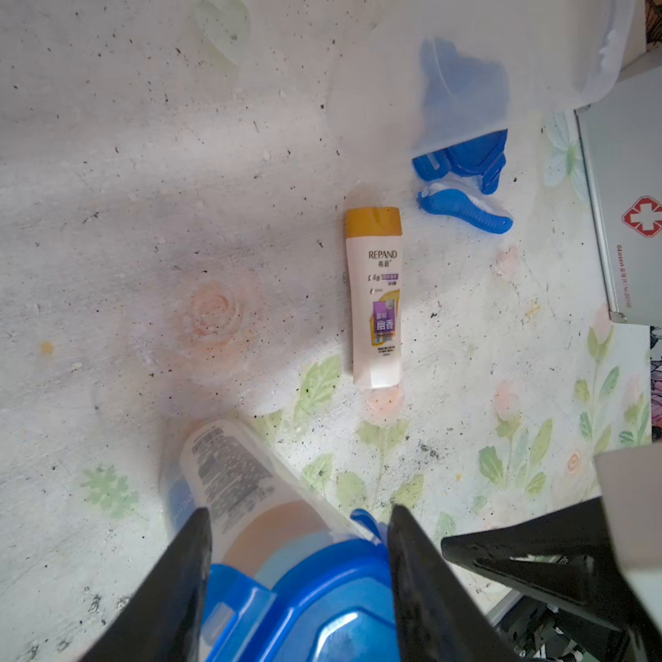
- Euclidean distance to the lid at (324, 614) from fingertips: 0.031 m
